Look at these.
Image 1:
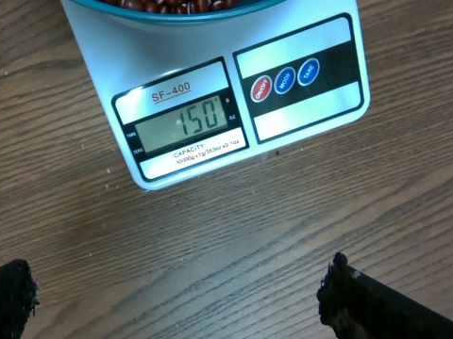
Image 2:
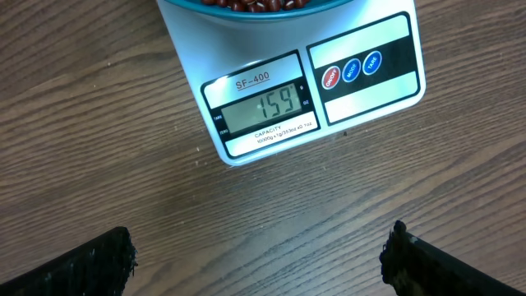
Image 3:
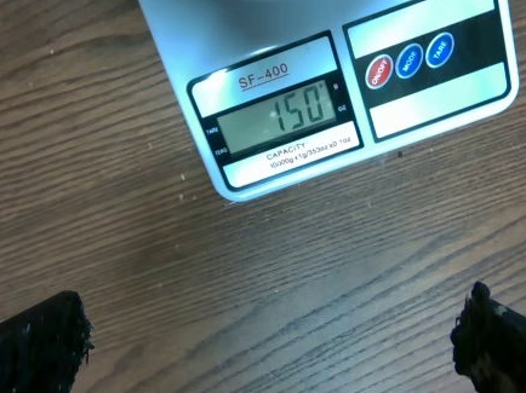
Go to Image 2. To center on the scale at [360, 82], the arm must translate right.
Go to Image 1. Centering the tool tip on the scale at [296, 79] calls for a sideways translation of 7 cm right.
